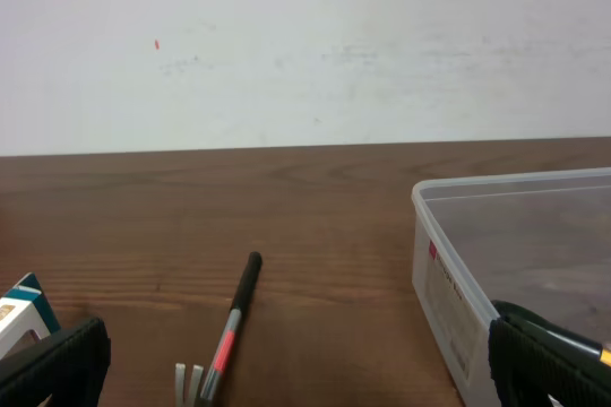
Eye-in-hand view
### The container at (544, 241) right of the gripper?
yes

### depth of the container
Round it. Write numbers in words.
thirty-six centimetres

